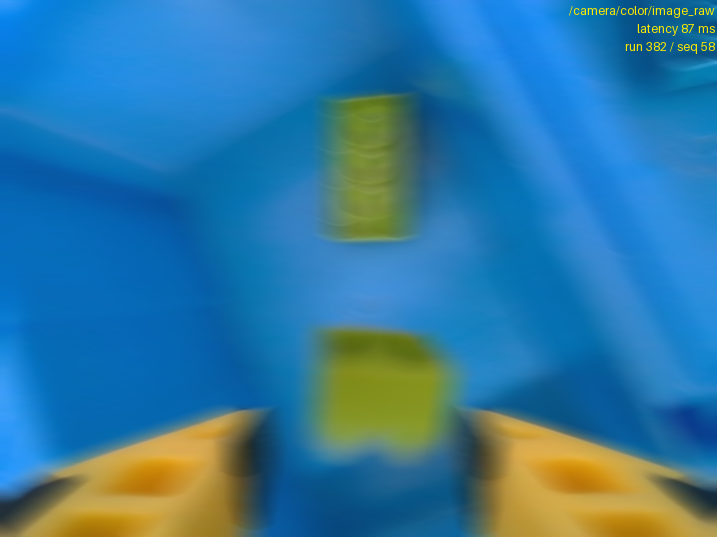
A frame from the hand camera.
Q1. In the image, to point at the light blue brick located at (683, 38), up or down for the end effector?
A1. up

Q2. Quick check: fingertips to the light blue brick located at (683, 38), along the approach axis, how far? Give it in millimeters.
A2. 118

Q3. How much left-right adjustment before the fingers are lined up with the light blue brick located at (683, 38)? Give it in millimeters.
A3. right: 122

